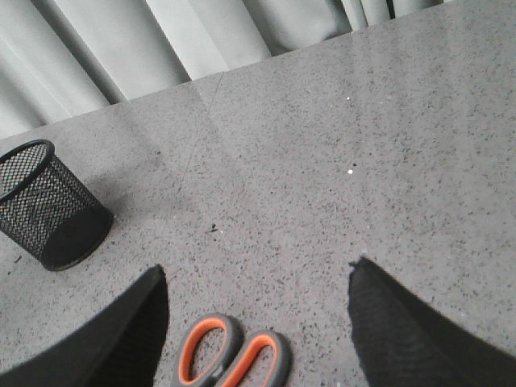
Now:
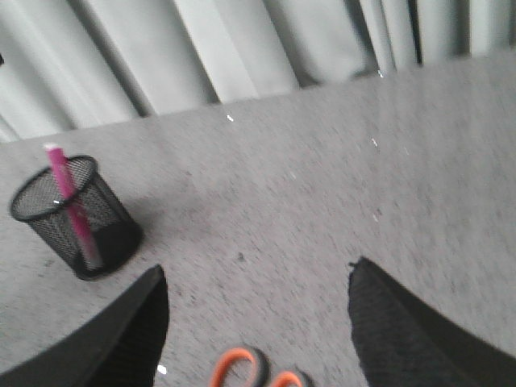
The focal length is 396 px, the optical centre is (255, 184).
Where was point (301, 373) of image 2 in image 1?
[276, 334]
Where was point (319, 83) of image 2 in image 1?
[291, 49]
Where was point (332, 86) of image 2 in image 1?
[304, 49]
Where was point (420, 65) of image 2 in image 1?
[393, 18]
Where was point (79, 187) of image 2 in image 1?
[33, 171]
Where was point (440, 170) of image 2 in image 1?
[416, 115]
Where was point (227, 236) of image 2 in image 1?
[199, 209]
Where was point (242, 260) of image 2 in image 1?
[214, 230]
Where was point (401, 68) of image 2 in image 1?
[373, 23]
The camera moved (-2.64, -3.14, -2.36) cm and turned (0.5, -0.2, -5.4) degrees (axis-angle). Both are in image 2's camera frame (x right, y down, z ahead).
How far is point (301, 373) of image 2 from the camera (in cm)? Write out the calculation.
Match in image 1: (276, 334)
Lens distortion: small
Corrected for the turn = (276, 334) rotated by (-0.5, 0.2, 5.4) degrees = (263, 339)
Shift in x = 263 − 301 = -38 px
Pixels from centre = 263 − 255 = 8 px
Depth = (focal length × move right − pixels from centre × move ahead) / shift = (396 × (-2.64) − 8 × (-2.36)) / (-38) = (-1045.44 − (-18.88)) / (-38) = -1026.56 / (-38) = 27.0 cm
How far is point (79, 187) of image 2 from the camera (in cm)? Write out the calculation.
Match in image 1: (33, 171)
Lens distortion: small
Corrected for the turn = (33, 171) rotated by (-0.5, 0.2, 5.4) degrees = (37, 154)
Shift in x = 37 − 79 = -42 px
Pixels from centre = 37 − 255 = -218 px
Depth = (focal length × move right − pixels from centre × move ahead) / shift = (396 × (-2.64) − (-218) × (-2.36)) / (-42) = (-1045.44 − 514.48) / (-42) = -1559.92 / (-42) = 37.1 cm
